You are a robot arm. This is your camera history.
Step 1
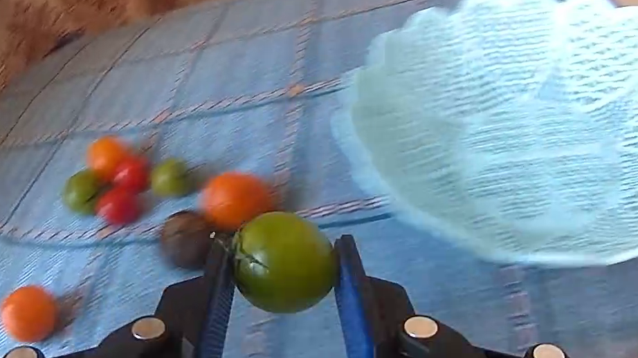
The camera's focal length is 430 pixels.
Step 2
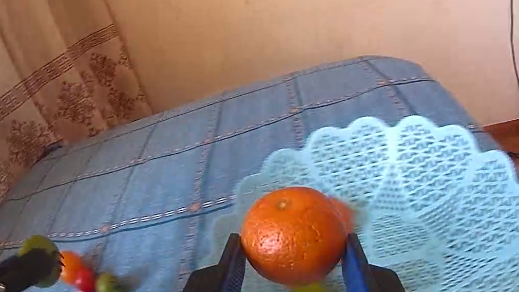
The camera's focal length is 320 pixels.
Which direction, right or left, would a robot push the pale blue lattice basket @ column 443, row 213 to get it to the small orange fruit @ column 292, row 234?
left

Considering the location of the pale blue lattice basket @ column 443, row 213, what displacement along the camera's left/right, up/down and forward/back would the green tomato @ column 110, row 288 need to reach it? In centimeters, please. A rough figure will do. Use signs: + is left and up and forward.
(-28, 8, -2)

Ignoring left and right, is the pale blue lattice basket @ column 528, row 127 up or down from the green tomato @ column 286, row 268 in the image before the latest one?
up

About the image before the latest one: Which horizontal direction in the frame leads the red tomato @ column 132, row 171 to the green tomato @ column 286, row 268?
right

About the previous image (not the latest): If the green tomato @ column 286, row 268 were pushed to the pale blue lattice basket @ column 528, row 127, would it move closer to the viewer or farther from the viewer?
farther

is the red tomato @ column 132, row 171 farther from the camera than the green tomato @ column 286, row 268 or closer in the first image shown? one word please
farther

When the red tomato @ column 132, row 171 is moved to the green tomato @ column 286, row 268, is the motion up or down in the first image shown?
down

